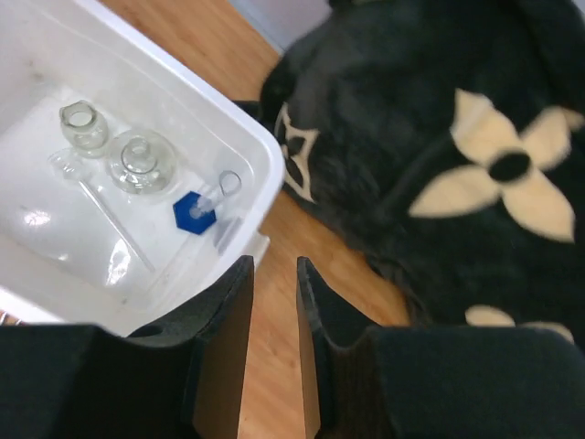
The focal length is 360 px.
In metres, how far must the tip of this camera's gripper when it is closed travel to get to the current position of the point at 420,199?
0.231

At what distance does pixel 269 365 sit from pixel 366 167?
0.287 metres

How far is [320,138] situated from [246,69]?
22.3 cm

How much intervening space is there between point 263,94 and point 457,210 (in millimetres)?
292

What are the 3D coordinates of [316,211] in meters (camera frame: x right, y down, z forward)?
(0.035, -0.007, 0.471)

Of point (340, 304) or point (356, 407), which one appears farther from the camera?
point (340, 304)

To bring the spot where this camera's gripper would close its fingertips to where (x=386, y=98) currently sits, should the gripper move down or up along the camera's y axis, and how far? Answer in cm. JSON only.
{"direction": "up", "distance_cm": 12.6}

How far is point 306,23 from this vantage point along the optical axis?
1.706 feet

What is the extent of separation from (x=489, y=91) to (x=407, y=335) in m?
0.310

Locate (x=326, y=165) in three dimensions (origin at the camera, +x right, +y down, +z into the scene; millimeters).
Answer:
(41, -58, 396)

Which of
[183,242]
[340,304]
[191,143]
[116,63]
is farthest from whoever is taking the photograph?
[183,242]

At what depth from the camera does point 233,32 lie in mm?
539

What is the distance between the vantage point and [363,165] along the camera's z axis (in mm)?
360

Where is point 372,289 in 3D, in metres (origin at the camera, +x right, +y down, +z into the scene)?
(0.125, 0.110, 0.539)

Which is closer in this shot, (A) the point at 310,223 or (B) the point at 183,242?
(B) the point at 183,242

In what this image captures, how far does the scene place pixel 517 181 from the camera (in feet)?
0.981

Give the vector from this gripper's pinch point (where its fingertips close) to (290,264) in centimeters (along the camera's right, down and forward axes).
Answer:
(0.7, 4.8, 35.4)

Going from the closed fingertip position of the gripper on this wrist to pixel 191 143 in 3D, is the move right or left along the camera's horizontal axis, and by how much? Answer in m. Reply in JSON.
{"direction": "left", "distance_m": 0.106}

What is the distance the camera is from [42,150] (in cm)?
42.2

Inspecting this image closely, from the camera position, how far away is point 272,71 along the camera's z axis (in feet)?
1.540

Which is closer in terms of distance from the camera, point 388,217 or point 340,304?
point 340,304

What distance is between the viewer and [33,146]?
0.419 metres

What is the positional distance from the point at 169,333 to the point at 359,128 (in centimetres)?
31.2

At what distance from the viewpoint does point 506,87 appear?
28.0cm

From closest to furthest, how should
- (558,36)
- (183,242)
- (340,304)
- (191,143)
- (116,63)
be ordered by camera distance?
(340,304) → (558,36) → (116,63) → (191,143) → (183,242)

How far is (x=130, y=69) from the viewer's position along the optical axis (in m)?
0.338

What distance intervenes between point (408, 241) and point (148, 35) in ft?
1.457
